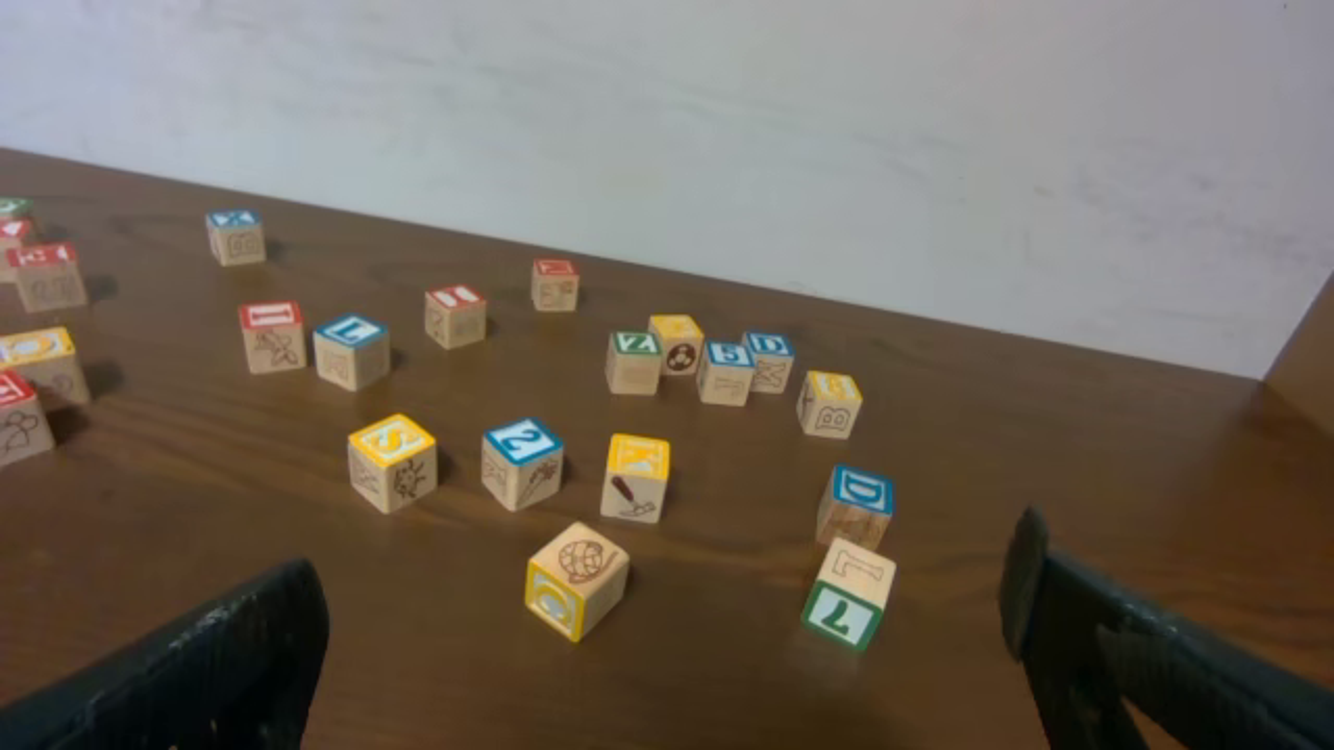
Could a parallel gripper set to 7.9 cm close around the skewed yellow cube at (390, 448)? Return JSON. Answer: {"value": true}
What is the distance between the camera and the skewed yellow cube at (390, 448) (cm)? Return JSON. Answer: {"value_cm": 31.3}
